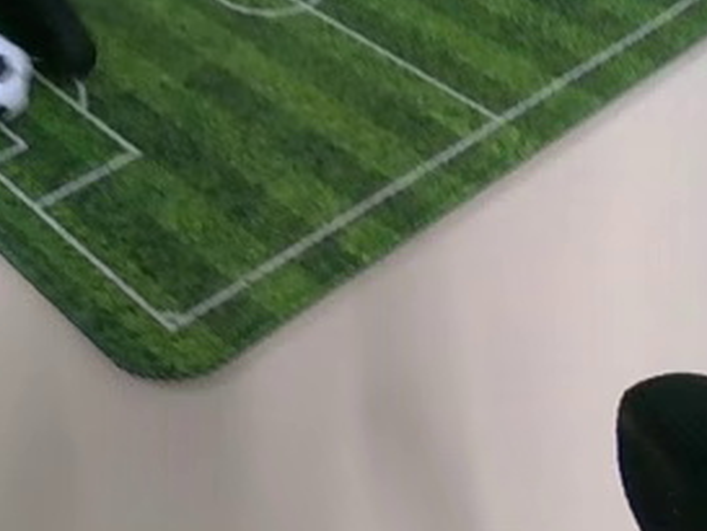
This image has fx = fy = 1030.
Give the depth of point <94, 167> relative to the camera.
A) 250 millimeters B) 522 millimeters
A
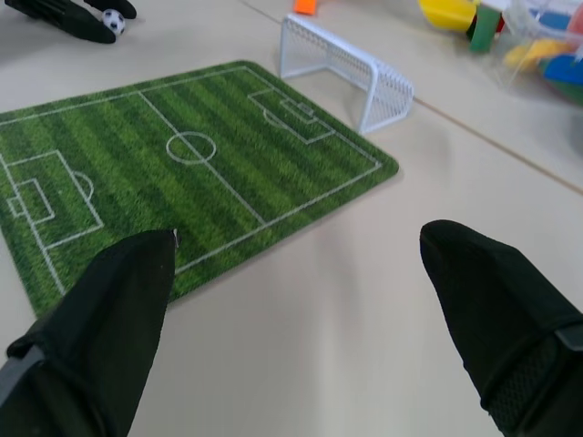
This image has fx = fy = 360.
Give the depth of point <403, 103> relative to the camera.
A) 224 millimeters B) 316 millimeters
B
